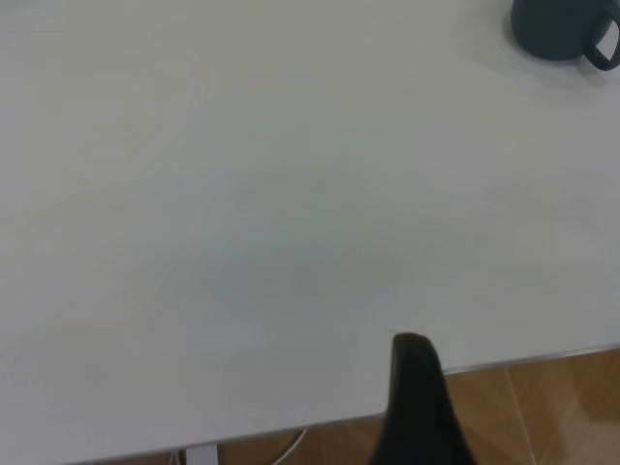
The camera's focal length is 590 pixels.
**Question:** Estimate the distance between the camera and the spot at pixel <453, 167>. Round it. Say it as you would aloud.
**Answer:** Fifty centimetres

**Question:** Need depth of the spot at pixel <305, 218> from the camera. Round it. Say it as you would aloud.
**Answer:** Forty-nine centimetres

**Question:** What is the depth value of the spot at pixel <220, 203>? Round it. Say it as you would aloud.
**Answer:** Forty-nine centimetres

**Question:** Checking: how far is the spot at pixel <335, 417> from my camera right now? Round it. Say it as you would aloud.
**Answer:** Forty-two centimetres

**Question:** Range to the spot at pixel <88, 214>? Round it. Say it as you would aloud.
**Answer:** Forty-nine centimetres

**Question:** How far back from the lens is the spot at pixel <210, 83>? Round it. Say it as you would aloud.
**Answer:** Fifty-five centimetres

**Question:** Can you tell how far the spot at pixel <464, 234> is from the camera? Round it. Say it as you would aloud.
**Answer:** Forty-eight centimetres

